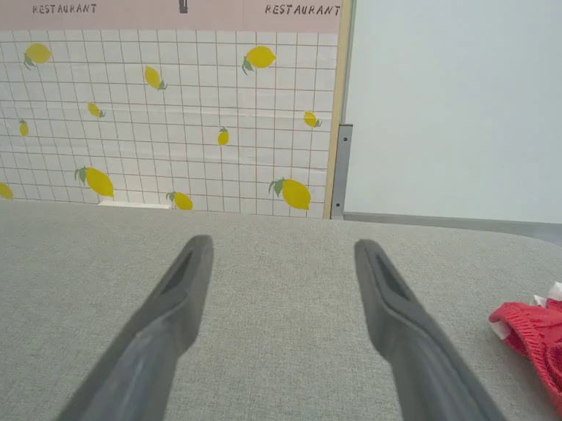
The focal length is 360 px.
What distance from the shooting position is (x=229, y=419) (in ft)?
0.731

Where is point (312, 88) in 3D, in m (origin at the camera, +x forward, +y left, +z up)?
(0.889, -0.077, 0.299)

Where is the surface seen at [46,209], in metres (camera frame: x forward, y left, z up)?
(0.503, 0.336, 0.002)

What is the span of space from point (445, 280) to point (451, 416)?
33.6 centimetres

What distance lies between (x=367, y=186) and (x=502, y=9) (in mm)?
560

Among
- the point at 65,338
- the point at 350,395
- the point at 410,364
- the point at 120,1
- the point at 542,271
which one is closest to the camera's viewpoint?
the point at 410,364

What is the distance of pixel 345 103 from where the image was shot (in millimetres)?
1022

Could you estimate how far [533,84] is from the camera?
0.967 meters

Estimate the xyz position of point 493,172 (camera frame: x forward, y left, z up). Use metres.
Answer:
(1.075, -0.625, 0.110)

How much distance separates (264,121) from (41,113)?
0.628m

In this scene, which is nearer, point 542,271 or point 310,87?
point 542,271

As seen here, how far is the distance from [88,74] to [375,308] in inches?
41.60

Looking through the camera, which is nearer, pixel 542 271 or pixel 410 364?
pixel 410 364

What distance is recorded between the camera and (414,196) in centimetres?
112.7

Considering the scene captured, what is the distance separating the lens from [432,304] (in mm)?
326

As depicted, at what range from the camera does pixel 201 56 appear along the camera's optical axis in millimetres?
884

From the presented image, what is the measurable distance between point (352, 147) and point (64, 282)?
88.7 centimetres

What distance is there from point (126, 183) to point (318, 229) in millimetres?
772

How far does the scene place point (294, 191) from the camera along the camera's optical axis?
0.999m

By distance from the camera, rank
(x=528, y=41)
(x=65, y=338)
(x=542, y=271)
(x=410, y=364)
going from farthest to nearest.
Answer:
(x=528, y=41) → (x=542, y=271) → (x=65, y=338) → (x=410, y=364)

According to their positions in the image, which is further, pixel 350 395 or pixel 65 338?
pixel 65 338

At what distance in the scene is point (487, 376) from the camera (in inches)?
10.14

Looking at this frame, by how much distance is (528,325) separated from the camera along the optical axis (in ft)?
0.864
